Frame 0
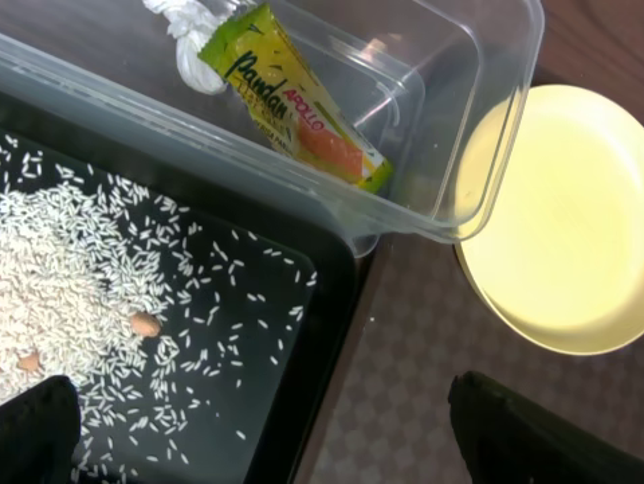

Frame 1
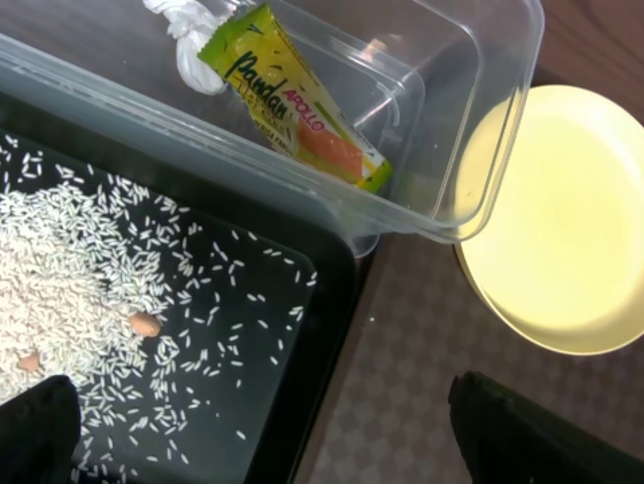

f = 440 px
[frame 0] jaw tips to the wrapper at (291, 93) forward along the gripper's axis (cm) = 19.0
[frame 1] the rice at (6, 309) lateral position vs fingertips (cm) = 14.0 left
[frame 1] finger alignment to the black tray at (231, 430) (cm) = 1.7 left, 14.1 down
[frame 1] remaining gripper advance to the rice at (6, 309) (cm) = 12.7
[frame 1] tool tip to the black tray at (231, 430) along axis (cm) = 11.1
